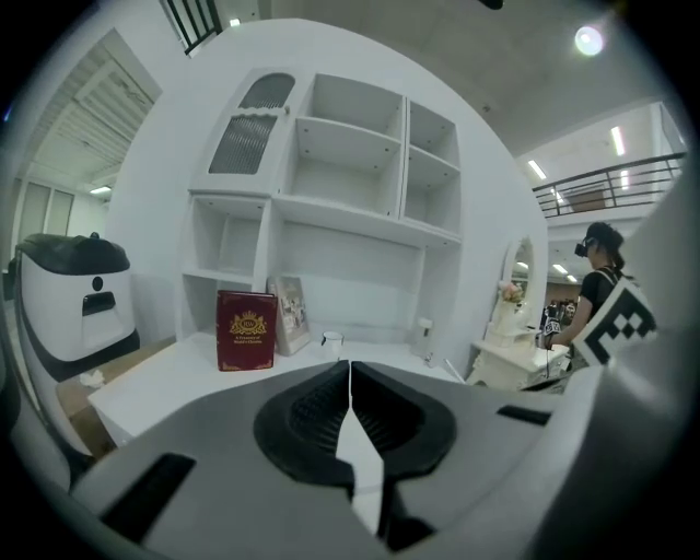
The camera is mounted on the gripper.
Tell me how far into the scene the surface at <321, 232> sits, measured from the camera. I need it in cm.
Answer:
Estimated at 74 cm.
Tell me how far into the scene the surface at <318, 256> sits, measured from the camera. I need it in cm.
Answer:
Estimated at 75 cm.
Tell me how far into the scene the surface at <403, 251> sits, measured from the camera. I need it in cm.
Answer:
Estimated at 81 cm.
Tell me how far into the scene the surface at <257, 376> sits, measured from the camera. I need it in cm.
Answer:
Estimated at 40 cm.
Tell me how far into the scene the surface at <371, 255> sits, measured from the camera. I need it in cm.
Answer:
Estimated at 79 cm.
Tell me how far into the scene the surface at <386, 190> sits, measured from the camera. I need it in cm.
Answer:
Estimated at 62 cm.
